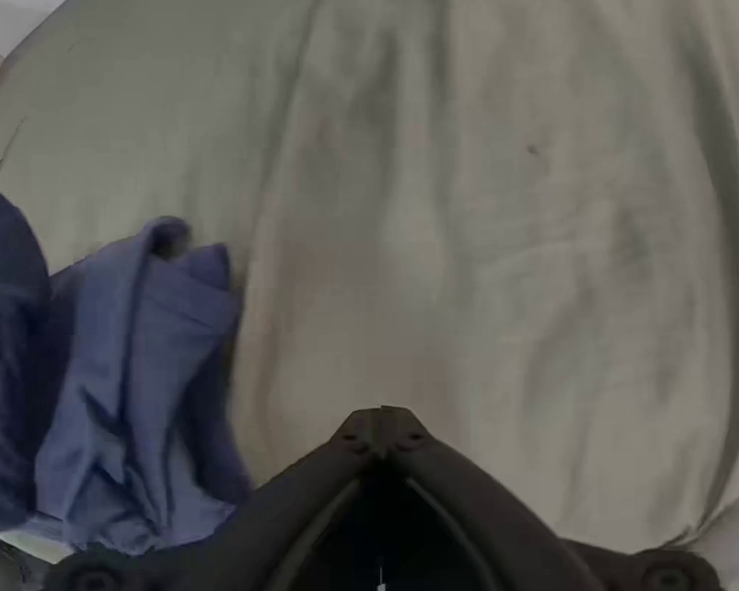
Quick one: the spot at (382, 307) or the spot at (382, 458), which is farther out from the camera?
spot at (382, 307)
is the spot at (210, 273) behind the spot at (401, 439) depth-wise
(yes/no)
yes
distance from the spot at (240, 20) to the spot at (254, 381), in centimetres? Leave out the unit.
30.5
Hey, which is nearer the camera, the spot at (254, 381) or the spot at (240, 20)?
spot at (254, 381)
